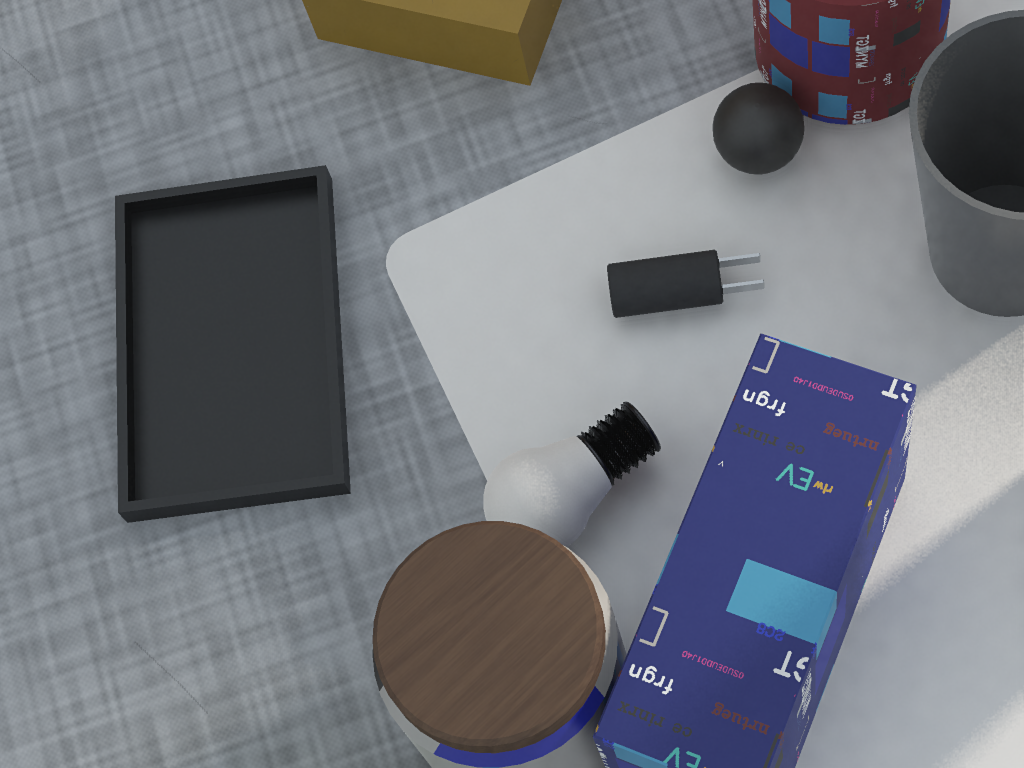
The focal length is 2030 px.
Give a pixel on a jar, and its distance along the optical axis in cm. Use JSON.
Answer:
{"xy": [497, 650], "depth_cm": 71.3}

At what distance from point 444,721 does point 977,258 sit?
11.11 inches

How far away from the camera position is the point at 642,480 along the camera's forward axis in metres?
0.850

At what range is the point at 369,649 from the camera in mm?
838

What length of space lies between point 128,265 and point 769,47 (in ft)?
0.986

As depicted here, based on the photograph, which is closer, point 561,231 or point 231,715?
point 231,715

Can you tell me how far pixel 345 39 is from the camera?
0.949 m

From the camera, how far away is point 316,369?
887 mm

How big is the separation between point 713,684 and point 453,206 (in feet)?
0.957

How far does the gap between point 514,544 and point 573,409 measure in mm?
149

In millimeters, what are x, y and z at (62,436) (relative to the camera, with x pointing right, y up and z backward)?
(-198, -23, -895)

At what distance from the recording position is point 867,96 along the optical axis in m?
0.874

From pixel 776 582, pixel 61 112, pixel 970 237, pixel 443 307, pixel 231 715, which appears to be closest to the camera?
pixel 776 582

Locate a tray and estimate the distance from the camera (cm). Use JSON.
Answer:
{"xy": [229, 346], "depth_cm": 89.7}

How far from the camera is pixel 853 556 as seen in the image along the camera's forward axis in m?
0.732

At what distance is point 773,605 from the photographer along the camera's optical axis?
2.354 ft

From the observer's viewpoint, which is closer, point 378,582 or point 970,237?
point 970,237

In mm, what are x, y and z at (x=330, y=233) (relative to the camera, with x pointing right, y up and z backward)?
(-81, 67, -903)

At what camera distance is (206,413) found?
2.908ft
